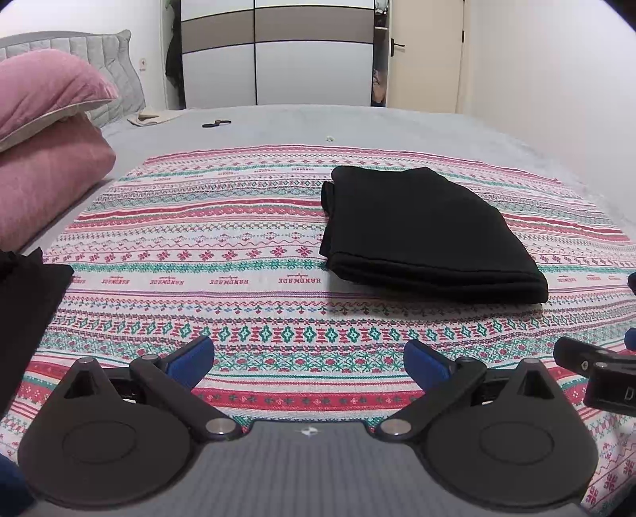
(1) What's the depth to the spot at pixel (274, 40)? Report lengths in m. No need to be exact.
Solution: 1.65 m or so.
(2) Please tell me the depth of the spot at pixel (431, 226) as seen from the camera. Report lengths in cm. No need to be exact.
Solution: It's about 27 cm away.
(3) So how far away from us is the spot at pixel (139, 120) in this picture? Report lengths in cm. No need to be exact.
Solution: Estimated at 116 cm.
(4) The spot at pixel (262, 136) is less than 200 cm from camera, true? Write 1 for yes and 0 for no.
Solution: 1
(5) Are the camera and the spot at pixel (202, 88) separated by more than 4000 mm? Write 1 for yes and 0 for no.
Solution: 0
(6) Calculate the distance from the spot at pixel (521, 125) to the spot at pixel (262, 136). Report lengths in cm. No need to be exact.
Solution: The distance is about 186 cm.
